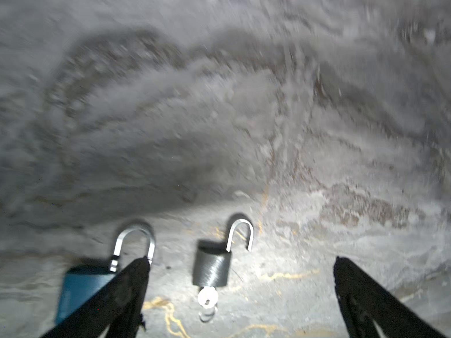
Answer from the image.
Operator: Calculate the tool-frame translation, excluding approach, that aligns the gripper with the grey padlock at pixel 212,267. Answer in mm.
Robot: Go 26 mm left and 76 mm down.
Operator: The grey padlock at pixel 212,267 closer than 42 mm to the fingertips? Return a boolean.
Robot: false
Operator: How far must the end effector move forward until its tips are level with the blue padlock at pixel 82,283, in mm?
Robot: 33 mm more.
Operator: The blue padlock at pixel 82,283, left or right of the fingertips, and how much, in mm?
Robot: Estimate: 120 mm left.
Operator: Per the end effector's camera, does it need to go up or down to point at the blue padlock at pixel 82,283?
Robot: Down, in the camera frame.
